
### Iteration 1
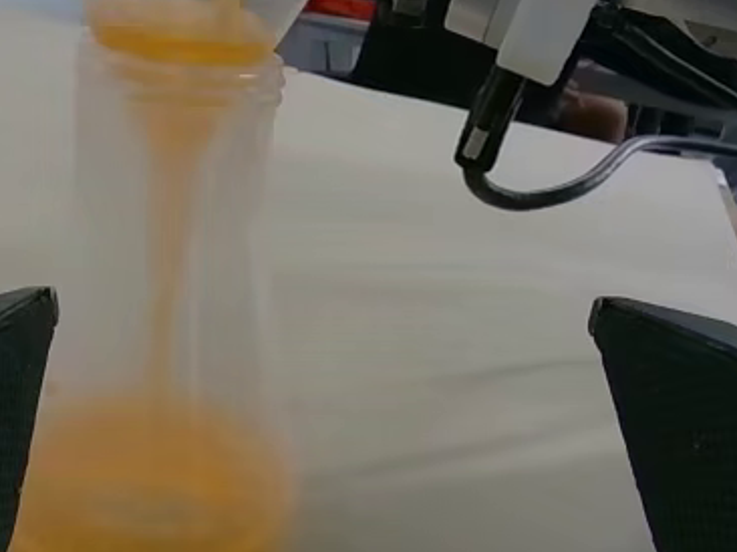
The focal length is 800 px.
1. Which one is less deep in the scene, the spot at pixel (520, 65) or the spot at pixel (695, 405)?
spot at pixel (695, 405)
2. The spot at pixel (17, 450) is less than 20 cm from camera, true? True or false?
true
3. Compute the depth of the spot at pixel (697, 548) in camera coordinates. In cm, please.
8.1
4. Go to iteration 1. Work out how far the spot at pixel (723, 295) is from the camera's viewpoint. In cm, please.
50.4
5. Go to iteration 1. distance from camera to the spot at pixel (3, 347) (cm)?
7.9

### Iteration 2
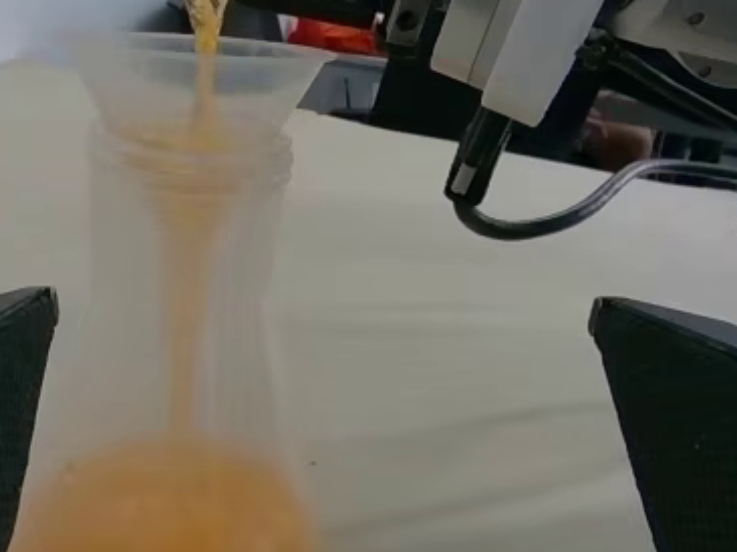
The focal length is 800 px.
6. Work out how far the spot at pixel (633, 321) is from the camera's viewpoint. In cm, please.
9.8
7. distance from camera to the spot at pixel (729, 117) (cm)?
28.7
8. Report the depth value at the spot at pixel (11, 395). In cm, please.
8.1
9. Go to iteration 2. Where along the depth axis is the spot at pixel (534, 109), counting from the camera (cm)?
18.3

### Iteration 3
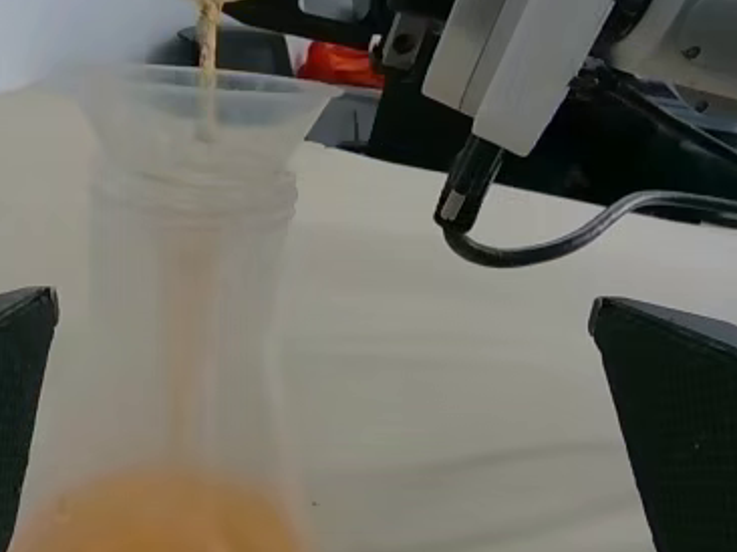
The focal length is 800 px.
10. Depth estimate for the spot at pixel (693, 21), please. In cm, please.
20.7
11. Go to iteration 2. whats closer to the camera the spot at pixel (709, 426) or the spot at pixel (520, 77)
spot at pixel (709, 426)

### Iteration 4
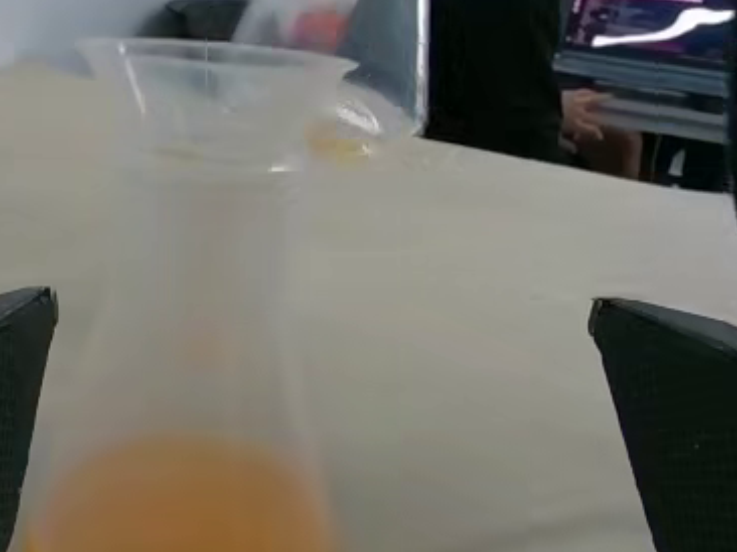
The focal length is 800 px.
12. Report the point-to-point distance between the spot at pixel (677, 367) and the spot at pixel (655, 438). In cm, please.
0.9
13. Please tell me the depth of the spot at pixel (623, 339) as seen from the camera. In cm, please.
9.8
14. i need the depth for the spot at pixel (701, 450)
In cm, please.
8.1
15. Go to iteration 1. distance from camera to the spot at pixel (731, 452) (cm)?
7.7
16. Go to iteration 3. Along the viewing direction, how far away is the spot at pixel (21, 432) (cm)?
8.3
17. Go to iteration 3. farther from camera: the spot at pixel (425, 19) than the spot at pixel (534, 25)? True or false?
true
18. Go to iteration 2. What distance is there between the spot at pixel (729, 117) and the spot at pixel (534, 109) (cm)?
13.6
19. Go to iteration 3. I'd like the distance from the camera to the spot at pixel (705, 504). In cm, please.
8.0
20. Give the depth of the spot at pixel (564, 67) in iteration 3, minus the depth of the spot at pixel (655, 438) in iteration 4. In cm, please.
7.8
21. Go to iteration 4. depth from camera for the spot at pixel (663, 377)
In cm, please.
8.8
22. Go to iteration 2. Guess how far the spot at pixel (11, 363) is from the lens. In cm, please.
8.1
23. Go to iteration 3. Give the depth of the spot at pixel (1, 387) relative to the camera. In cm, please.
7.7
